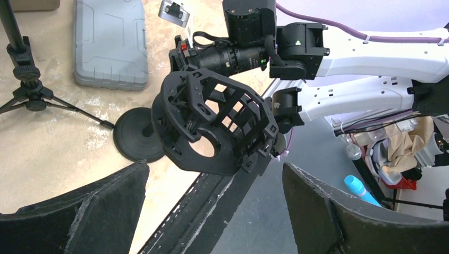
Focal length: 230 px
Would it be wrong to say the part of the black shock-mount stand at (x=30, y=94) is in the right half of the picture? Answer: Yes
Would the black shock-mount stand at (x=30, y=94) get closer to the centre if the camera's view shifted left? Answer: Yes
